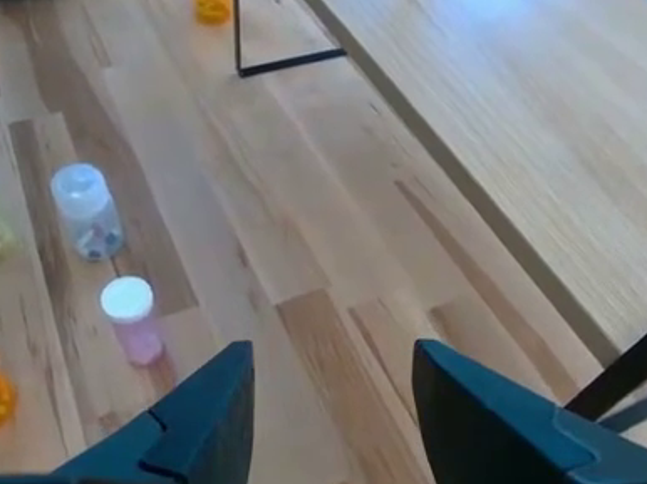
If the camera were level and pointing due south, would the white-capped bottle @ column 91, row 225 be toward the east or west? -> east
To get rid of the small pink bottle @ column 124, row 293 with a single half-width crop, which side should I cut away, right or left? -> left
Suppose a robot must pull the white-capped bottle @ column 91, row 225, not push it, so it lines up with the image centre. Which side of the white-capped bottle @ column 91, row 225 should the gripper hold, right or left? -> right
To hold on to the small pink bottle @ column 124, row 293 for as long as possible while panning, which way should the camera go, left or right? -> left
